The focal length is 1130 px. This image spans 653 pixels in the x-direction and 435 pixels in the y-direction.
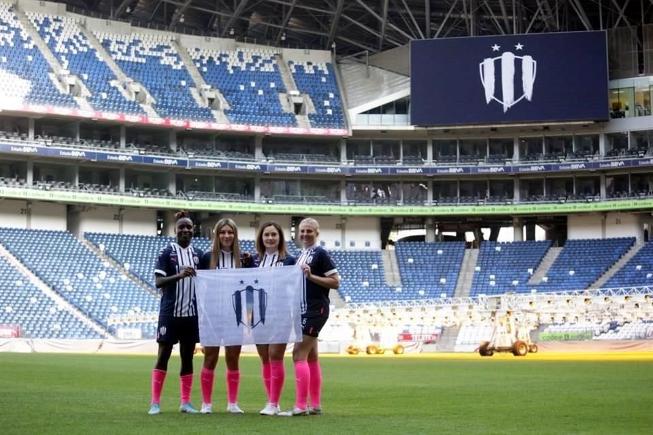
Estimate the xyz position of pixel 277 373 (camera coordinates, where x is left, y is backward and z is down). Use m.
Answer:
(0.58, -13.53, 1.88)

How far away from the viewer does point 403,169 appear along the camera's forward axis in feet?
257

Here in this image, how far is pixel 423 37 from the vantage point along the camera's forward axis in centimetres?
7825

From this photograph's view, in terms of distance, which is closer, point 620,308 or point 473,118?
point 620,308

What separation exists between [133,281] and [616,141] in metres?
33.9

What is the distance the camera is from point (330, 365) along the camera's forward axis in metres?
36.1

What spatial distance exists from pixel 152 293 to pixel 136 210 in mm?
10636

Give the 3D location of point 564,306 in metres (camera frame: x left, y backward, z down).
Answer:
(-10.28, -48.56, 3.86)

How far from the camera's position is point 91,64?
245 feet

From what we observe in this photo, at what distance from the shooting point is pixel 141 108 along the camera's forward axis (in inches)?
2906

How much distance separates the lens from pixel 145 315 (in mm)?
61688

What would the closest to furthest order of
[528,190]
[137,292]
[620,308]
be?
[620,308], [137,292], [528,190]

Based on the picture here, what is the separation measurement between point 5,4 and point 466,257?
35.5 m

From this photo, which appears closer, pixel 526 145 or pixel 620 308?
pixel 620 308

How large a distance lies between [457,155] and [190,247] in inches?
2621

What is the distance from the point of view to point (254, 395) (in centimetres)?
1898

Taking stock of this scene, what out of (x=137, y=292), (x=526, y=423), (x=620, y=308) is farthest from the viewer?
(x=137, y=292)

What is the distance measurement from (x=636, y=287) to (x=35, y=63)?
129 ft

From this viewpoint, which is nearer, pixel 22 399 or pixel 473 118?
pixel 22 399

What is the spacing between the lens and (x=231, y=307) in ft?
46.0

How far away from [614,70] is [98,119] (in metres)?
35.0

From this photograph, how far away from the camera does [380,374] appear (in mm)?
27969

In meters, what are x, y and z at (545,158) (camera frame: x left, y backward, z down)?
(-15.11, -77.81, -4.07)
